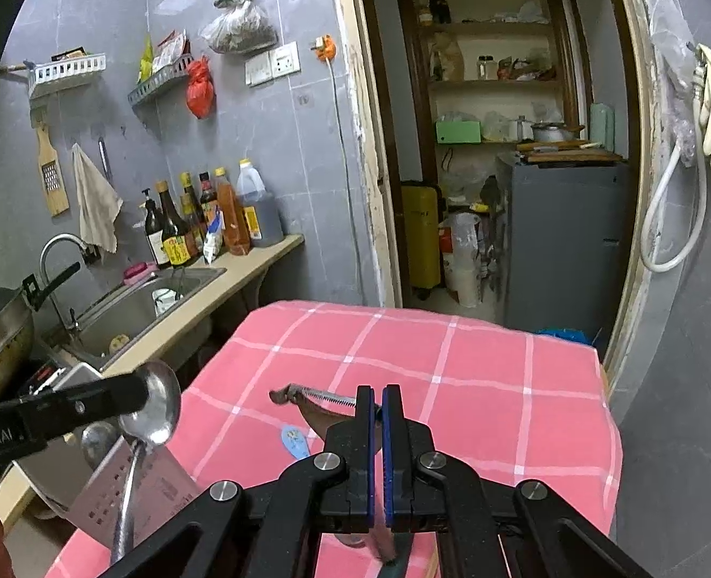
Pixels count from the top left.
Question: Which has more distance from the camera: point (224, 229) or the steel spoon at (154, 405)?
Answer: point (224, 229)

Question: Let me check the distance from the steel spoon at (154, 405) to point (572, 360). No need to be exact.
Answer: 0.43 m

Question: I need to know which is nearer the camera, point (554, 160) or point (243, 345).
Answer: point (243, 345)

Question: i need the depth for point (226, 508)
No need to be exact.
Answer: 0.06 m

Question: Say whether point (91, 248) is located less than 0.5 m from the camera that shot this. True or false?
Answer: false

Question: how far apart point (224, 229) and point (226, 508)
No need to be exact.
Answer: 0.90 m

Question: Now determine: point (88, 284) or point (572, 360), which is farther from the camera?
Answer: point (88, 284)

